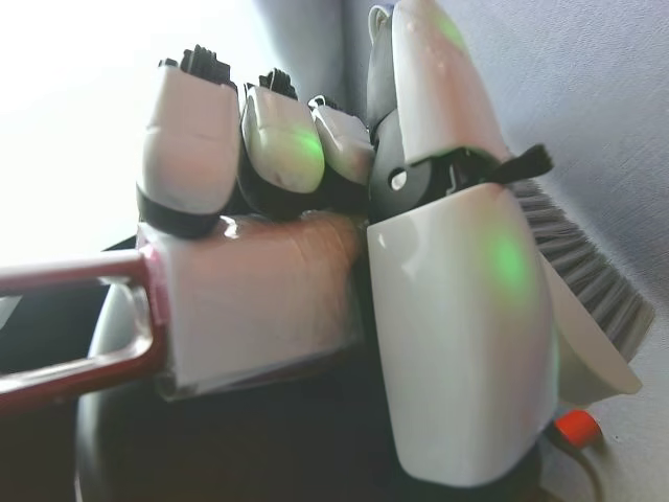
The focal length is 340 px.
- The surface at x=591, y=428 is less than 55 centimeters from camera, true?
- yes
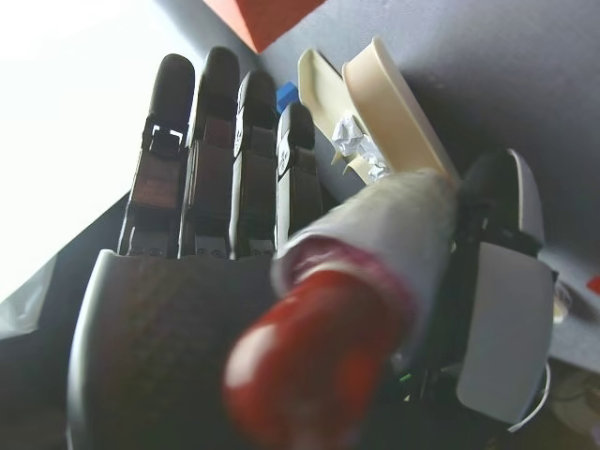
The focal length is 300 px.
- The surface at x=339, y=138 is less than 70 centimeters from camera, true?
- yes
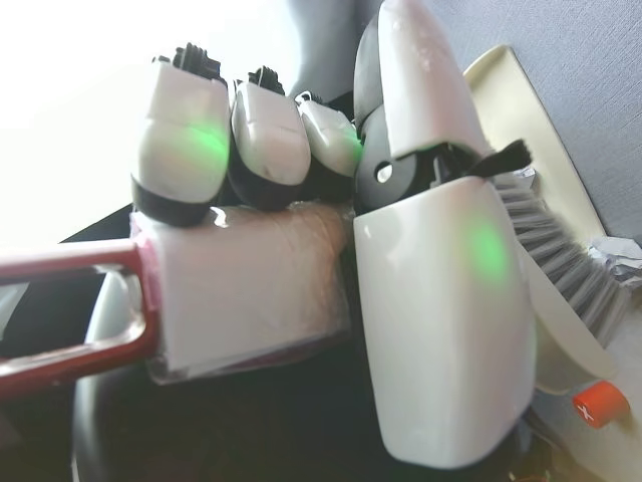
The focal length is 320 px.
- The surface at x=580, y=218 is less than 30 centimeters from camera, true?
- yes
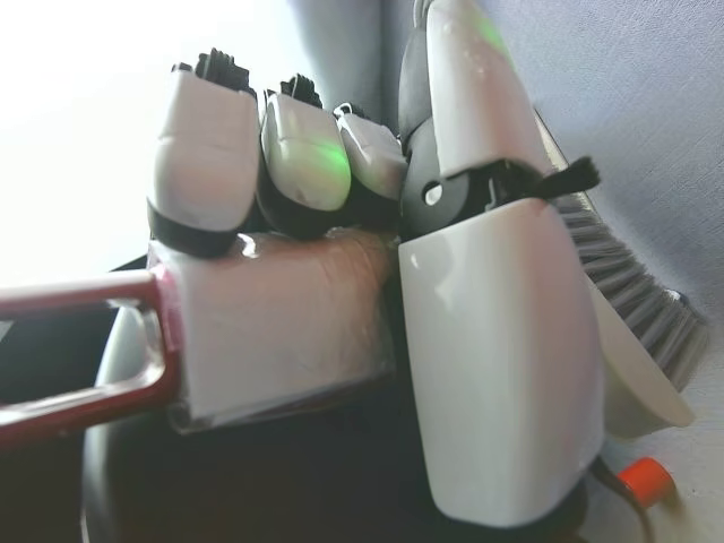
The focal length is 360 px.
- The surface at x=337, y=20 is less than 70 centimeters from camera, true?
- yes
